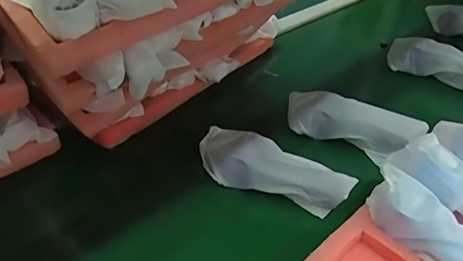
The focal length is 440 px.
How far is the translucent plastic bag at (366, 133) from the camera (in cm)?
64.1
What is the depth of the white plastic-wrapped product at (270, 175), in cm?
56.4
